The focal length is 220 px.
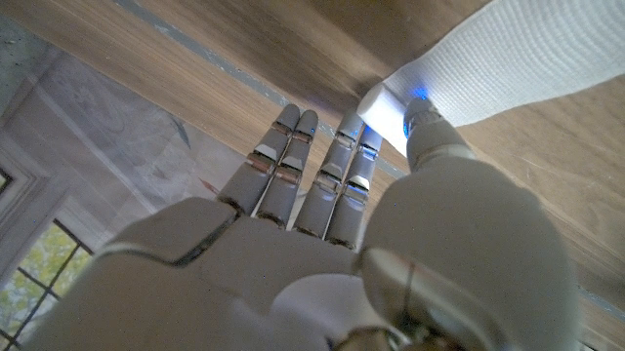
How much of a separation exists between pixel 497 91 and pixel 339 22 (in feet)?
0.282

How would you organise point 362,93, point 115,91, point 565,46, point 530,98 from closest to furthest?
point 565,46, point 530,98, point 362,93, point 115,91

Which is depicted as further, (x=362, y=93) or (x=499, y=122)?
(x=362, y=93)

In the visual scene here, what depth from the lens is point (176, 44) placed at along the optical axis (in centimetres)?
20.1

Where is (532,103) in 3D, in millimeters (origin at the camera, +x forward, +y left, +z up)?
(106, -105, 36)

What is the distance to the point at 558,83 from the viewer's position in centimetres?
9.4

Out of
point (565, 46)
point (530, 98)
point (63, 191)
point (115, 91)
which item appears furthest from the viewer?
point (115, 91)

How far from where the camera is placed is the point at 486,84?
0.107m

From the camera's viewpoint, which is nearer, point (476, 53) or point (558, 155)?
point (476, 53)

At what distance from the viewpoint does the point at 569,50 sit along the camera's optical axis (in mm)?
83

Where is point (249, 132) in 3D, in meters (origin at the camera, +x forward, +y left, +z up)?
(0.312, 0.096, 0.068)

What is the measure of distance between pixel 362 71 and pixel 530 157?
0.114 meters

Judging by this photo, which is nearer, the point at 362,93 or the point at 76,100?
the point at 362,93

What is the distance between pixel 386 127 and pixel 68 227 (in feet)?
1.641

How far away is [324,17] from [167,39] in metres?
0.170

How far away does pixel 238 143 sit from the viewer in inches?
14.97

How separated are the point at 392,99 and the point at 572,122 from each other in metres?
0.085

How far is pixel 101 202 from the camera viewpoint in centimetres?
36.3

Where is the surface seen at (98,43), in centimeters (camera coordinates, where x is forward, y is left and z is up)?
(27.9, 28.0, 16.6)

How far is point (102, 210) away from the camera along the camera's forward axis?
0.362m

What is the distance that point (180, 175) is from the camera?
15.69 inches

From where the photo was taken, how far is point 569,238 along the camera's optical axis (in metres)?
0.188

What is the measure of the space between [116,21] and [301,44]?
210 millimetres
